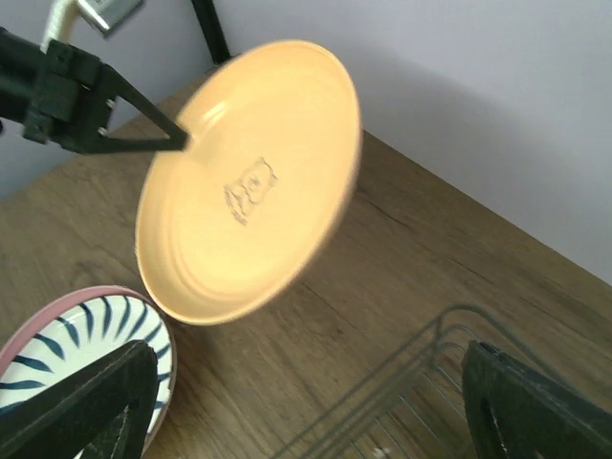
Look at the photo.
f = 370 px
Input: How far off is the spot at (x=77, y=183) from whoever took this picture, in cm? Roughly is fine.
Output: 57
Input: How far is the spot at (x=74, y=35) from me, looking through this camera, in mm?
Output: 566
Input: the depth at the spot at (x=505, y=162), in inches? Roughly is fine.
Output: 15
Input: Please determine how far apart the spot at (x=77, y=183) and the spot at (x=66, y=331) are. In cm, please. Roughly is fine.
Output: 26
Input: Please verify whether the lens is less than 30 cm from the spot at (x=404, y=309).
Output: no
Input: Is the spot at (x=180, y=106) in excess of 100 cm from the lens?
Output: no
